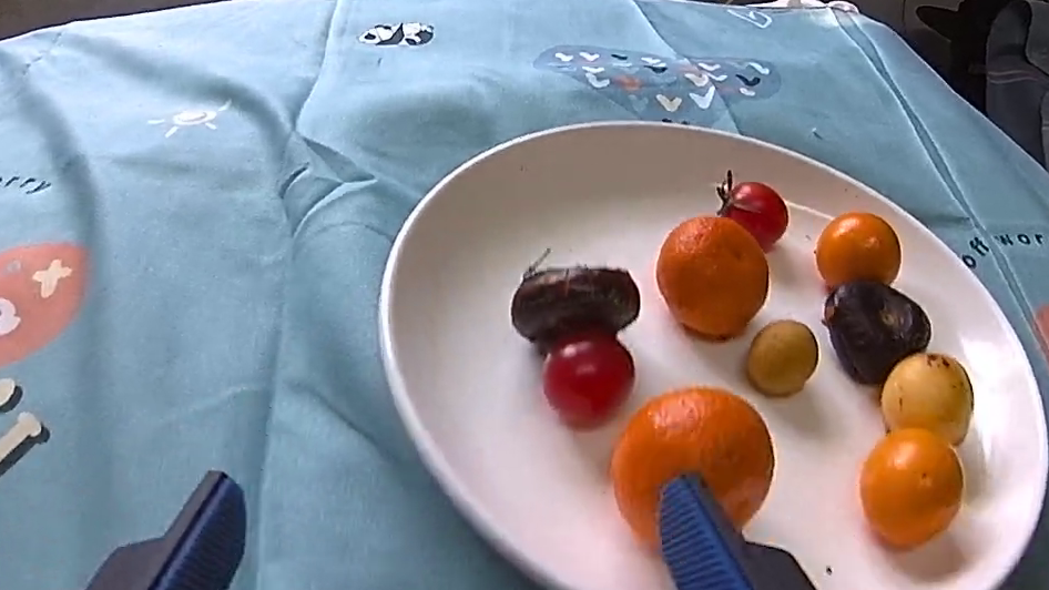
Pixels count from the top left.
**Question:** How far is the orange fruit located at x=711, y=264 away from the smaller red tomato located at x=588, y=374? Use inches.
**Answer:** 2.7

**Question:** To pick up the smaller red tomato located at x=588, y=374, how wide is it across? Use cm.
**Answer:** 2.9

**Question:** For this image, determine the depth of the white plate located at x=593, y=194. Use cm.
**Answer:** 29.8

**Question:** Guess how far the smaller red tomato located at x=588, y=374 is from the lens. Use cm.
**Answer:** 20.6

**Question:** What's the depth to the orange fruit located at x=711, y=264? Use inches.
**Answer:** 9.2

